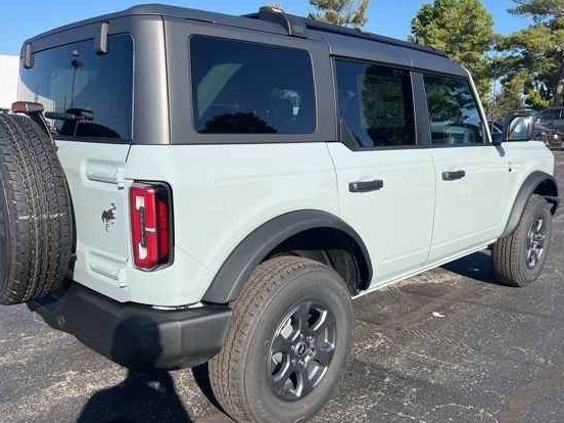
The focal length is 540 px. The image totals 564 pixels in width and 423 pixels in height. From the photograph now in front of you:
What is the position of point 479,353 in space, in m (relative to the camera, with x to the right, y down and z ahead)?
(1.33, 0.95, 3.65)

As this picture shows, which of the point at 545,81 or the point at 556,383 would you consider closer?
the point at 556,383

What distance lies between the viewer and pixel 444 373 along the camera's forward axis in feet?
10.9

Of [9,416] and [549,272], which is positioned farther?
[549,272]

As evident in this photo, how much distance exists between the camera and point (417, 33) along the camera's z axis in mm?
47914

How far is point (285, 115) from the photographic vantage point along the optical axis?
9.06ft

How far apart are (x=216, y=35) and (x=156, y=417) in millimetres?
1951

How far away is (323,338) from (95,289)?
1198mm

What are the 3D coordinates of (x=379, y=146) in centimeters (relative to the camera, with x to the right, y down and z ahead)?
(59, -39, 327)

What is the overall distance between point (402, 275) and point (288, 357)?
3.99 ft

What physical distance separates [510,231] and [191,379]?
3005 millimetres

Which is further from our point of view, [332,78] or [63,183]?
[332,78]

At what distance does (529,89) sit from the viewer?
38462mm

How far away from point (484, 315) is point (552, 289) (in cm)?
114

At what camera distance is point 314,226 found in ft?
8.74

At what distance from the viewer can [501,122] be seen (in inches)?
184

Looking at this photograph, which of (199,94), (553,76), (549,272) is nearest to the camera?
(199,94)

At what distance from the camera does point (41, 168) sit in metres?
2.38

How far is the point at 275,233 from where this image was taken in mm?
2481

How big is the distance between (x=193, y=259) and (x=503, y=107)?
132 feet

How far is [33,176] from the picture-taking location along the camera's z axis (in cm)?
235

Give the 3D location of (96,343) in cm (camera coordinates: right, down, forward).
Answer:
(-83, 59, 239)

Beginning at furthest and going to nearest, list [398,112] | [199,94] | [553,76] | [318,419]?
[553,76] > [398,112] > [318,419] > [199,94]
